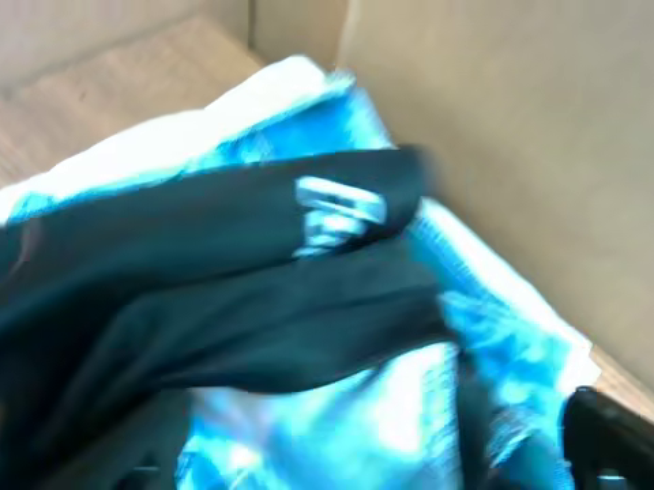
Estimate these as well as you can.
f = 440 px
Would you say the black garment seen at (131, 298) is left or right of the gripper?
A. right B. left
B. left
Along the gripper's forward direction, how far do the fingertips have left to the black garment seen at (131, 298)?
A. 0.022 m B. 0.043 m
A. 0.022 m
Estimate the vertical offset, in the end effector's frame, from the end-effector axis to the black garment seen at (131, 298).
Up by 0.012 m.
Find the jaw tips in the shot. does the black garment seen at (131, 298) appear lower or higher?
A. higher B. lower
A. higher
